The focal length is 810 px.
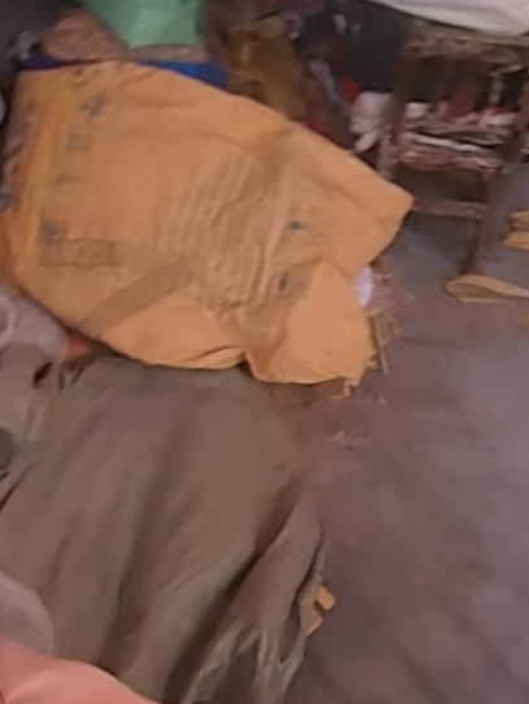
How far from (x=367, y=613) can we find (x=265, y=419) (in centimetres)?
33.5

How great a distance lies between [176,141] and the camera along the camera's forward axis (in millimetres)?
1338

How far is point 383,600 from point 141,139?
80.8cm

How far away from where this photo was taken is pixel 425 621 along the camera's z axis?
1.07 meters

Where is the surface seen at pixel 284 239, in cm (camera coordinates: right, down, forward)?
(3.4, -17.8, 127.0)

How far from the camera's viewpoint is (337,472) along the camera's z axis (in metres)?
1.25

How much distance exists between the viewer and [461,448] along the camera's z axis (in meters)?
1.31

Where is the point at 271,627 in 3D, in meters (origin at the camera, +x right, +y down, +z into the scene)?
(0.011, 0.327, 0.965)

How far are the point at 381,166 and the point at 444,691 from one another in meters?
0.89

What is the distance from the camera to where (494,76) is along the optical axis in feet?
4.21

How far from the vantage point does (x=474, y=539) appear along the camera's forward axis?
1.18m

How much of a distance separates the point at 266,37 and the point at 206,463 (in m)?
1.03

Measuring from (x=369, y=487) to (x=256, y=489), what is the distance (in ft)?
0.67

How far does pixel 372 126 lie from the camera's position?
4.592ft

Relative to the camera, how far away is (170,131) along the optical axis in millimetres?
1343

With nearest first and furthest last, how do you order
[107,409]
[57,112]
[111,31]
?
[107,409] → [57,112] → [111,31]

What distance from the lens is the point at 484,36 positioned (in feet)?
3.87

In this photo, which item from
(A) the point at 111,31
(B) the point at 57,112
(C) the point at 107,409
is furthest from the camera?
(A) the point at 111,31

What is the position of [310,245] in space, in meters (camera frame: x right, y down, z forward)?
(0.073, -0.165, 1.244)

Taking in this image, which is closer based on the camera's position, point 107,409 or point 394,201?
point 107,409

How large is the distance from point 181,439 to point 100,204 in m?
0.40

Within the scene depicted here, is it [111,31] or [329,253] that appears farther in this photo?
[111,31]
